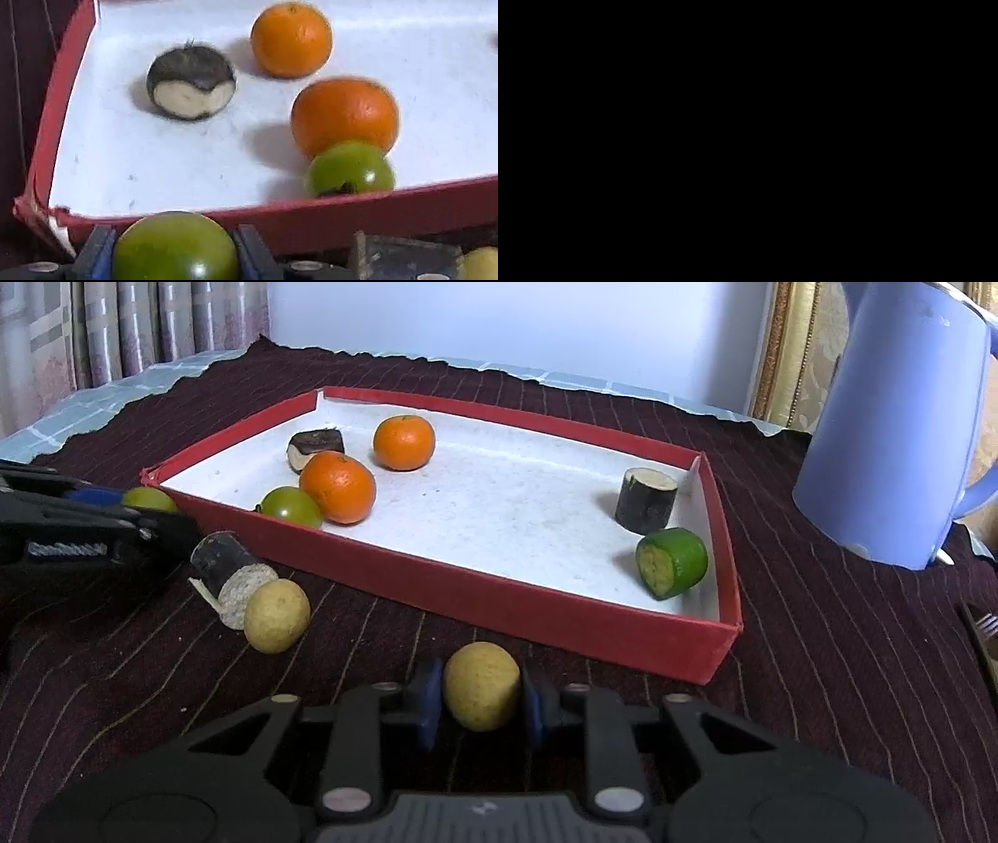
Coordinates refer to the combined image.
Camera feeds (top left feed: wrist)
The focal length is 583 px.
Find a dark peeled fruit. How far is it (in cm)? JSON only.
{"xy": [189, 83], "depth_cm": 26.0}
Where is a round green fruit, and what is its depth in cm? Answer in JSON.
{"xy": [176, 271], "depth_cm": 12.3}
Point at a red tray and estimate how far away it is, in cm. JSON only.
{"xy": [413, 213], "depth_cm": 18.4}
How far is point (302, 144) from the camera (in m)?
0.223
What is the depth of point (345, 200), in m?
0.175
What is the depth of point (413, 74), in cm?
29.4
